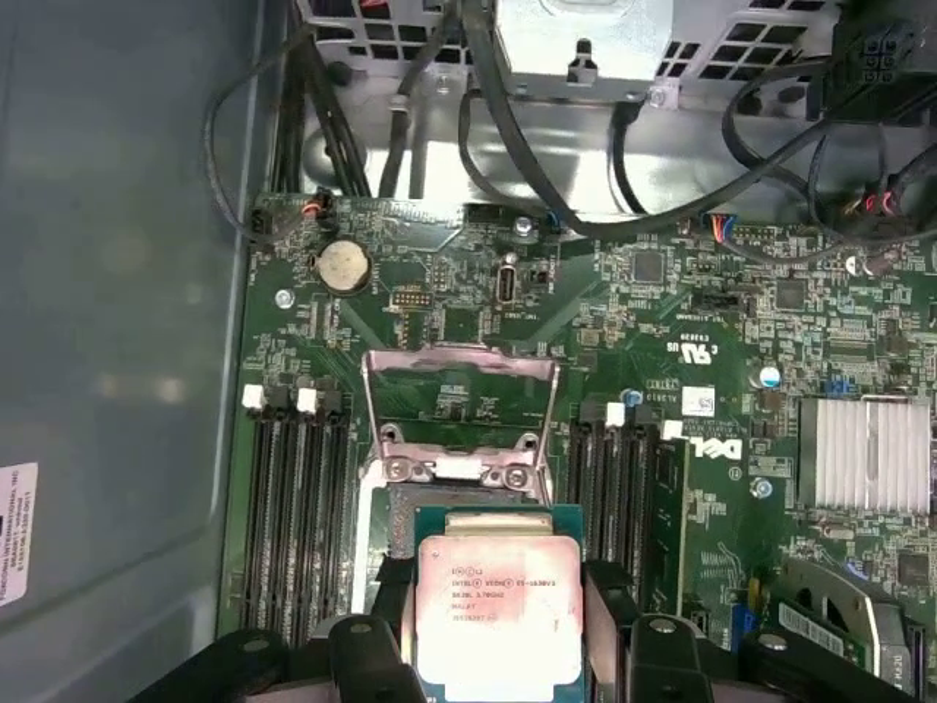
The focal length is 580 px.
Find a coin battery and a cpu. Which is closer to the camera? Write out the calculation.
Coin battery: at (341, 265), depth ≈ 23.1 cm
Cpu: at (498, 605), depth ≈ 15.0 cm
Depths: 15.0 < 23.1
Closer to the camera: cpu
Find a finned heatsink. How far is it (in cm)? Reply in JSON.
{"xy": [870, 454], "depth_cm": 22.3}
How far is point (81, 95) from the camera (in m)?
0.14
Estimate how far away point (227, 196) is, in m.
0.22
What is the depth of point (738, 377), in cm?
23.3
